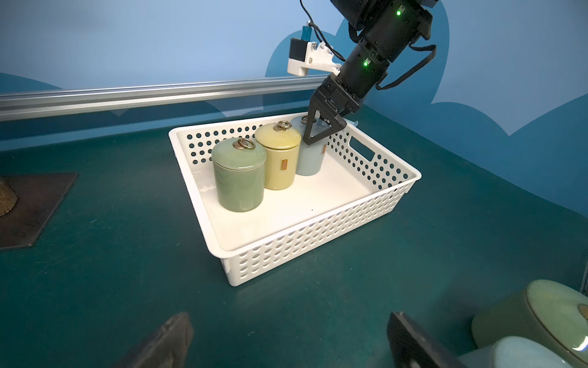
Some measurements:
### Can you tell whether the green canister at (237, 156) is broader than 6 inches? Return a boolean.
false

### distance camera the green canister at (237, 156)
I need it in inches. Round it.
Its depth is about 11 inches.

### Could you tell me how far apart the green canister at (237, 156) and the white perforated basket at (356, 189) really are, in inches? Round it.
Looks like 9 inches.

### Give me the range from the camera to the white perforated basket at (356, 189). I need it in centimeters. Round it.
Maybe 41 centimeters.

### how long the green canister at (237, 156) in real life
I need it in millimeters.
About 103 millimeters, I think.

